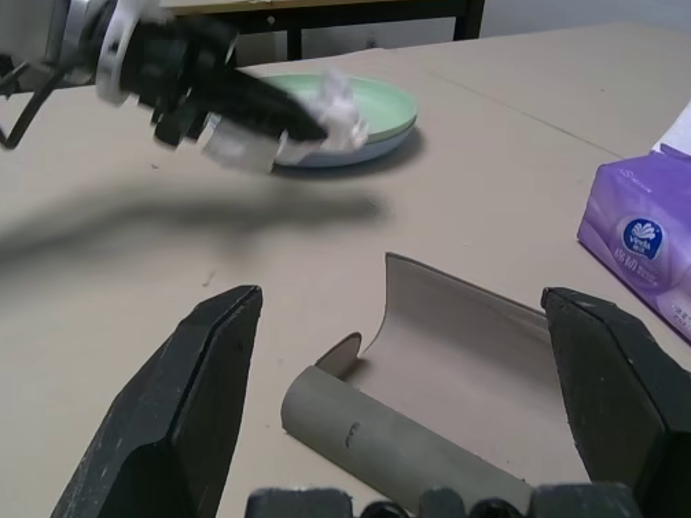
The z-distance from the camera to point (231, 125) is 31.5 cm.
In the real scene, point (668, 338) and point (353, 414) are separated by 19.4 cm, point to point.
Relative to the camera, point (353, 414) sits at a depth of 21.4 cm.
